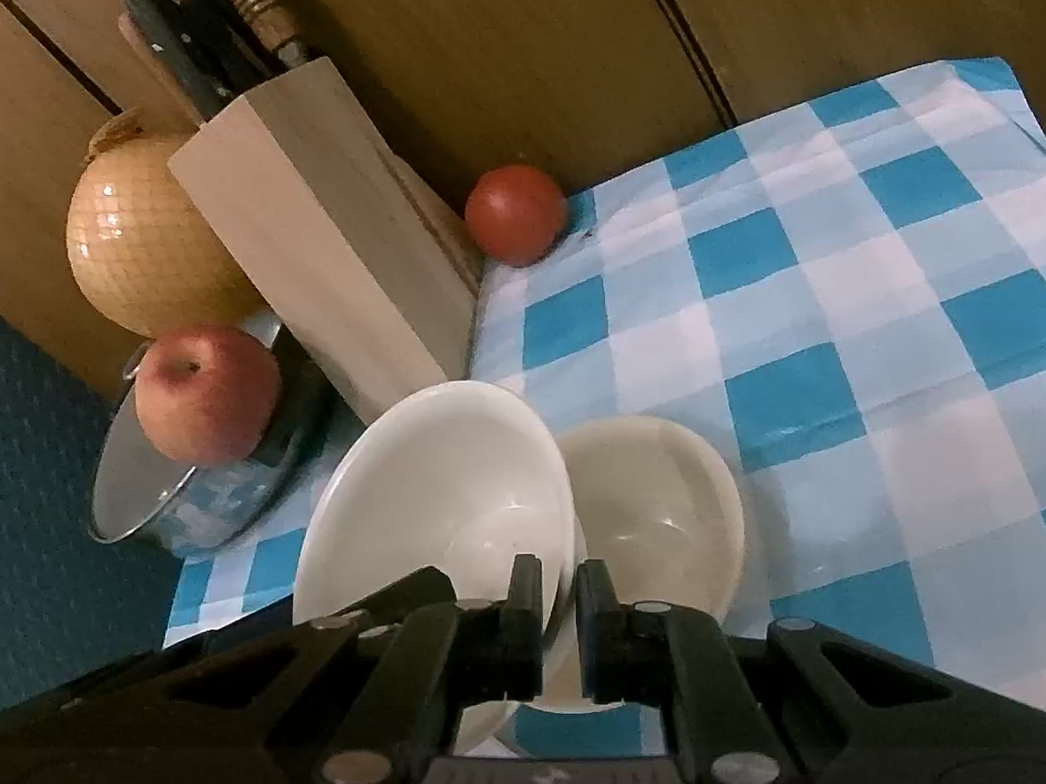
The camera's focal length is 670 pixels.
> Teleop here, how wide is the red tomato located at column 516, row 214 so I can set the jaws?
6.3 centimeters
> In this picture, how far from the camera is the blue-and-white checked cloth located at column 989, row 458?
21.7 centimeters
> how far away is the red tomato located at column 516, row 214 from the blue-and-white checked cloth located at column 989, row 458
31.1 centimeters
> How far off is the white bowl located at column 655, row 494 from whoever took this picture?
25.0 centimeters
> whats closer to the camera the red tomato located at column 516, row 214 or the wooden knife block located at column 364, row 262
The wooden knife block
